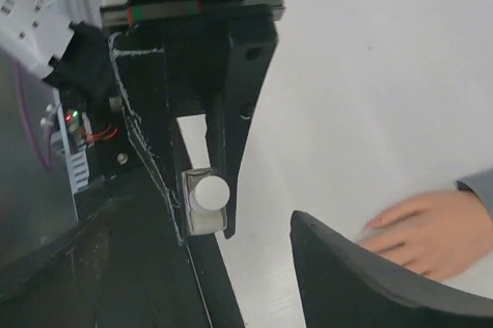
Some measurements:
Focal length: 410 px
the white rounded cap @ (210, 195) offset from the gripper tips along pointing direction (cm): 2.8
the white rounded cap @ (210, 195) L-R distance from jaws (cm): right: 0.4
